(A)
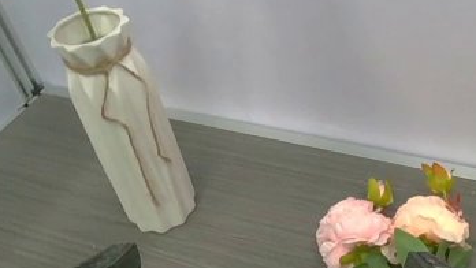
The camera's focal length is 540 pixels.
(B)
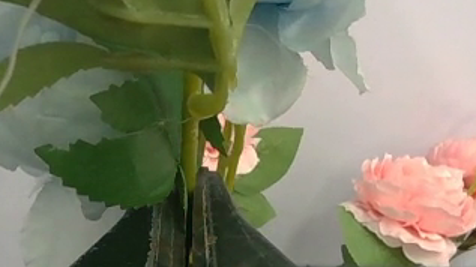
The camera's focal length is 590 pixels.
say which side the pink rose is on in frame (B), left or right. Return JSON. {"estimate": "right"}
